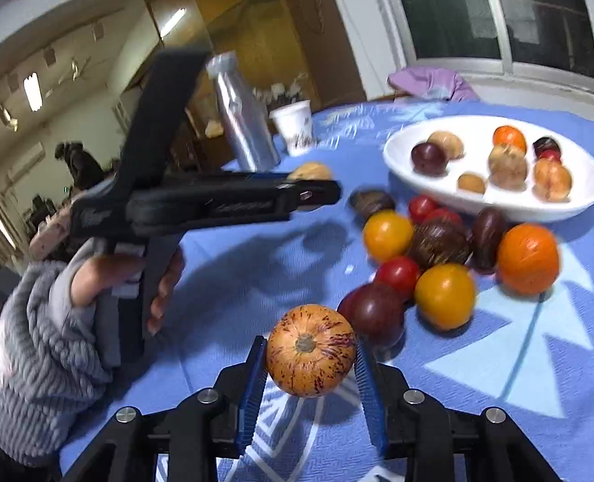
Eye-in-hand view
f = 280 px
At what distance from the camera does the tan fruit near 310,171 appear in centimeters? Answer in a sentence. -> The range from the camera to the tan fruit near 310,171 is 21.6 cm.
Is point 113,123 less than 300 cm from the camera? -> No.
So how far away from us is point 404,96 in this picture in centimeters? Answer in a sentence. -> The distance between the lens and point 404,96 is 108.3 cm.
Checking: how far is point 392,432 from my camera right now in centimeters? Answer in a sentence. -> In this image, the depth of point 392,432 is roughly 6.0 cm.
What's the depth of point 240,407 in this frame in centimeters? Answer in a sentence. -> Point 240,407 sits 7.1 cm from the camera.
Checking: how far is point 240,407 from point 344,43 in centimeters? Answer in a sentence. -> As the crow flies, point 240,407 to point 344,43 is 163.7 cm.
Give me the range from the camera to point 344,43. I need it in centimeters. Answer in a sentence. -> The distance between the camera and point 344,43 comes out to 122.8 cm.
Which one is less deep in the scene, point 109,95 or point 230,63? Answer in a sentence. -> From the camera's viewpoint, the closer of point 109,95 and point 230,63 is point 230,63.
